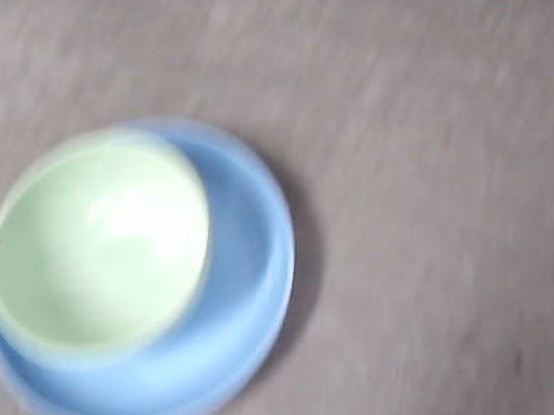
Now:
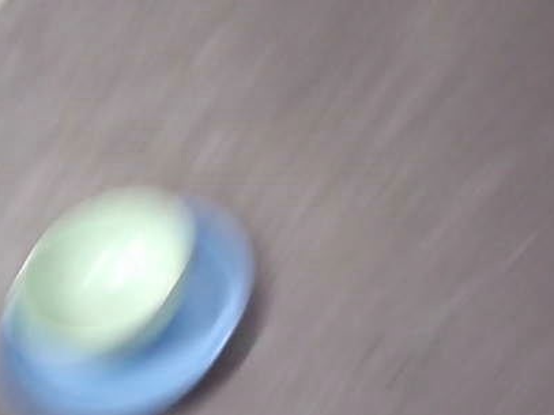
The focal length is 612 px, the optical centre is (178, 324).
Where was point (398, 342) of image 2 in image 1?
[513, 325]
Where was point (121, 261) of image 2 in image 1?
[126, 199]
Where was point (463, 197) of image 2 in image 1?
out of view
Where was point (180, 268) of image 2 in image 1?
[206, 234]
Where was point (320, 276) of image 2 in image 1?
[402, 213]
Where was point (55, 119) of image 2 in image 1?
out of view
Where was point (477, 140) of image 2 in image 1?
out of view
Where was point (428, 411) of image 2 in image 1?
out of view
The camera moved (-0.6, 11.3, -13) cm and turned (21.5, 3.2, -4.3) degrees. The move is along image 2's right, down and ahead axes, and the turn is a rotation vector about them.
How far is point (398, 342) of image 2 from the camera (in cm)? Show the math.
Match in image 1: (513, 325)
Lens distortion: small
Without the rotation = (513, 325) rotated by (-21.5, -3.2, 4.3) degrees = (485, 589)
Parallax in y = 589 − 342 = 247 px
Pixels from centre = 589 − 324 = 265 px
Depth = (focal length × move down − pixels from centre × move ahead) ÷ parallax = (612 × 11.3 − 265 × (-13)) ÷ 247 = (6915.6 − (-3445)) ÷ 247 = 10360.6 ÷ 247 = 41.9 cm
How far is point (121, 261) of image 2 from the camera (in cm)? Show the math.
Match in image 1: (126, 199)
Lens distortion: small
Without the rotation = (126, 199) rotated by (-21.5, -3.2, 4.3) degrees = (92, 426)
Parallax in y = 426 − 261 = 165 px
Pixels from centre = 426 − 324 = 102 px
Depth = (focal length × move down − pixels from centre × move ahead) ÷ parallax = (612 × 11.3 − 102 × (-13)) ÷ 165 = (6915.6 − (-1326)) ÷ 165 = 8241.6 ÷ 165 = 49.9 cm
